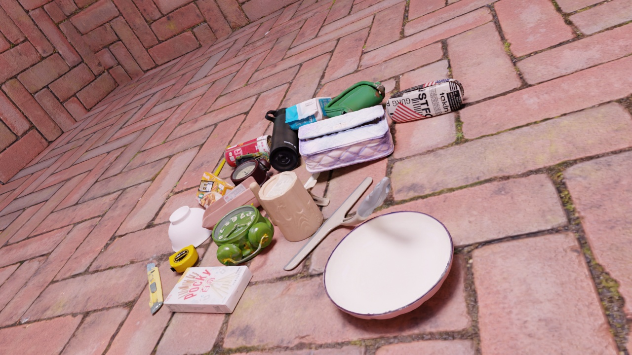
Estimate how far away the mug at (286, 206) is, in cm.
84.5
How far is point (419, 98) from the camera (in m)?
0.928
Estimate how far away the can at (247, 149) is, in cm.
118.3
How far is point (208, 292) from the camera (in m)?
0.800
